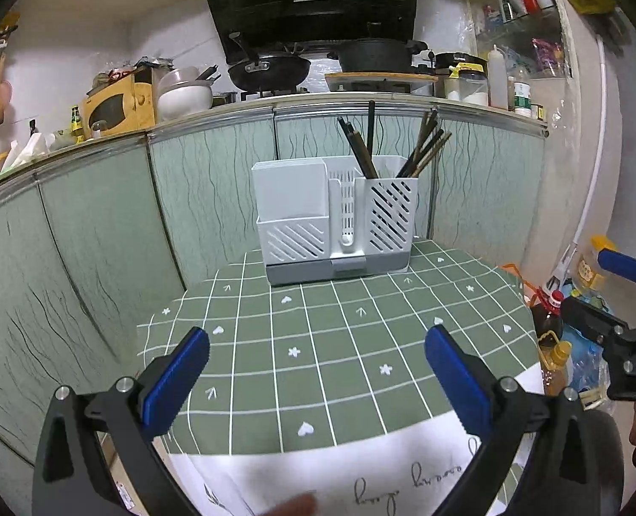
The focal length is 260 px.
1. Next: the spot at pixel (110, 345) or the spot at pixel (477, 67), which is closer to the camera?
The spot at pixel (110, 345).
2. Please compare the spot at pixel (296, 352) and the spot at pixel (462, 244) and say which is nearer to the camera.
The spot at pixel (296, 352).
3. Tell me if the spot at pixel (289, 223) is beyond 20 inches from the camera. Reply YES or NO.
NO.
